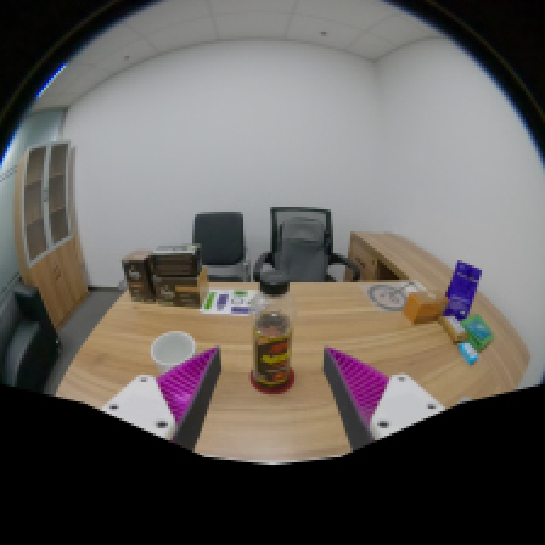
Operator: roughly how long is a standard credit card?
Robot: A standard credit card is about 85.6 mm long.
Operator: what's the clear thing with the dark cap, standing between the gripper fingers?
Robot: a bottle
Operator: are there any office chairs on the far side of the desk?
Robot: Yes, there are chairs behind the desk.
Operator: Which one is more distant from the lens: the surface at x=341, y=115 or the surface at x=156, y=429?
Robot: the surface at x=341, y=115
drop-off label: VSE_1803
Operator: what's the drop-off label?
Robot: VSE_1803
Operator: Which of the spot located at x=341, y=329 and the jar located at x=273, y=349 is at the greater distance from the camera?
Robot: the spot located at x=341, y=329
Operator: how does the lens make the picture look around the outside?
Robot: fisheye view with black edges
